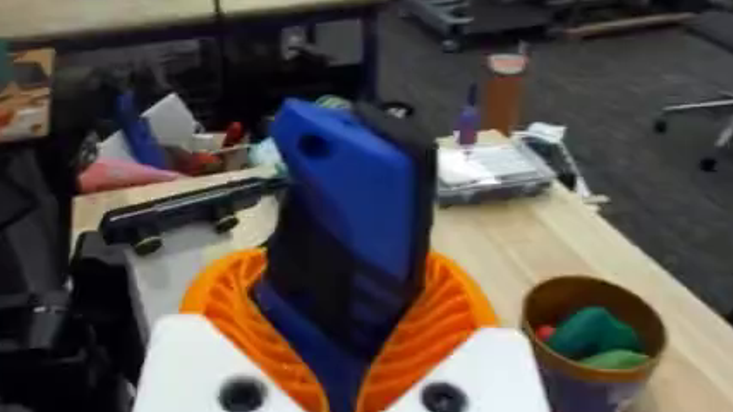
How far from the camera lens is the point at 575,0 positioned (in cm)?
429.6

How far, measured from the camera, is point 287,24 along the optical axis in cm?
237.4

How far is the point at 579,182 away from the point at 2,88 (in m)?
1.518

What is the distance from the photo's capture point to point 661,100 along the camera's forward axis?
3389 mm

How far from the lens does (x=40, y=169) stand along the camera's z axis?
1872mm

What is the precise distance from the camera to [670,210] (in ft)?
8.235

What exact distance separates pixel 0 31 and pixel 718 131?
3.072 m

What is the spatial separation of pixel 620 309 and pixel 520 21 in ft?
11.964

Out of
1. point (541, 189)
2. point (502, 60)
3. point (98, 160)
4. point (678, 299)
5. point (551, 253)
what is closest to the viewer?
point (678, 299)

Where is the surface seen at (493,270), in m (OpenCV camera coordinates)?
(0.171, 0.088, 0.863)

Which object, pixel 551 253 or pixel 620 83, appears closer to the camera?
pixel 551 253

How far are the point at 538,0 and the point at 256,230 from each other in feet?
13.150

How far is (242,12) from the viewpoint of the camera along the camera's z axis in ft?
7.542

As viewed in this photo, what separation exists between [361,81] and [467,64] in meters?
1.355

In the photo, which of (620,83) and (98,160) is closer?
(98,160)

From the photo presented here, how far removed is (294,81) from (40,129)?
1.234 metres

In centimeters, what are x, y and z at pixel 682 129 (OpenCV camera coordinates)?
(148.9, -35.9, 310.0)

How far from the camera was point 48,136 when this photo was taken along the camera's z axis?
1438mm

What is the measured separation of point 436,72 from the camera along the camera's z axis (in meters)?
3.606

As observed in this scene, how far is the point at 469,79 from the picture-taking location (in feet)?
11.599

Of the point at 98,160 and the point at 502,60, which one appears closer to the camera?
the point at 98,160

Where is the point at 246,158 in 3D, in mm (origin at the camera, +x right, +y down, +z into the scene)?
(-237, -92, 1223)

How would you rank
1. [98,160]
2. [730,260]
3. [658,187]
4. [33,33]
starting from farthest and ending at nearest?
[658,187] → [730,260] → [33,33] → [98,160]
